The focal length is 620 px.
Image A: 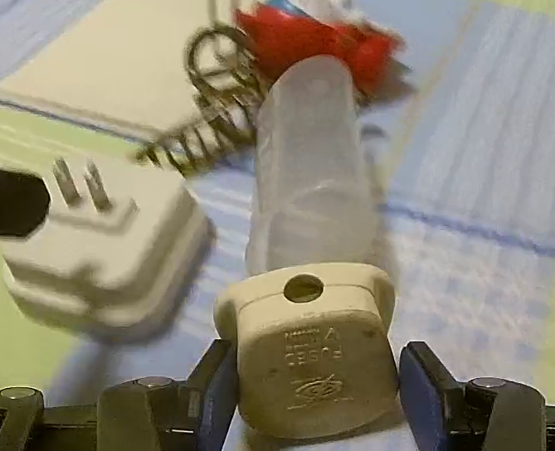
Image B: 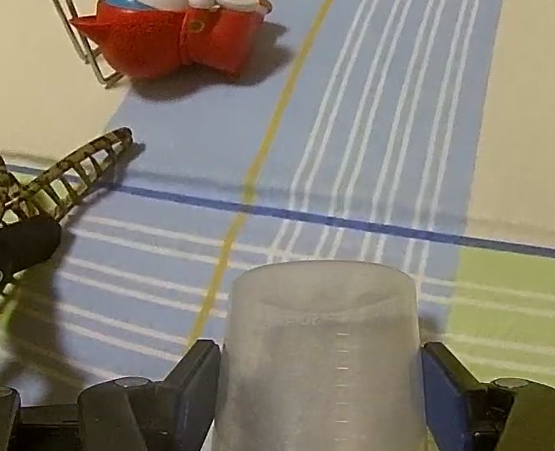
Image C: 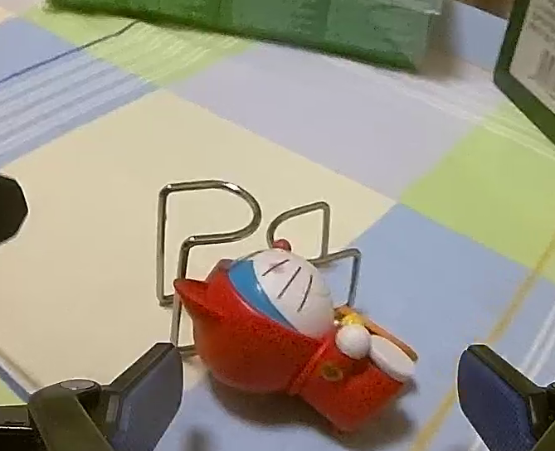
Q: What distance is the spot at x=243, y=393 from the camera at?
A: 7.8 inches
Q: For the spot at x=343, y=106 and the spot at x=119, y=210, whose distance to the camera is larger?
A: the spot at x=343, y=106
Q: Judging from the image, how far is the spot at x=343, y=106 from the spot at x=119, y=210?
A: 5.7 inches
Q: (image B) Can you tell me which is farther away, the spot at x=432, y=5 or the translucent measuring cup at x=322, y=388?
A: the spot at x=432, y=5
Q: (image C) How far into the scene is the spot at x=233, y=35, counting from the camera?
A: 15.3 inches
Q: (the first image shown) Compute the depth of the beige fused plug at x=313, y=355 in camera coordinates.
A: 5.2 inches
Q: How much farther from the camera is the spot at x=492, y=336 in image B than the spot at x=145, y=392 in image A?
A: 3.1 inches
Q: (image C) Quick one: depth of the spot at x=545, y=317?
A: 9.2 inches
